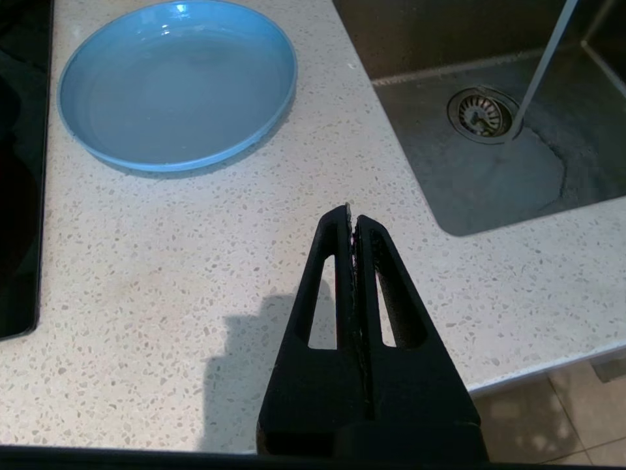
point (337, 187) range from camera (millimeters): 337
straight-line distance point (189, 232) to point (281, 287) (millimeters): 85
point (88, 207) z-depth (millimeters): 333
